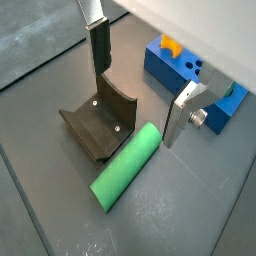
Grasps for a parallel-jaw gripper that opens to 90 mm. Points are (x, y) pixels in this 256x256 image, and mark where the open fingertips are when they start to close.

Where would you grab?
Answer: [[118, 151], [141, 179]]

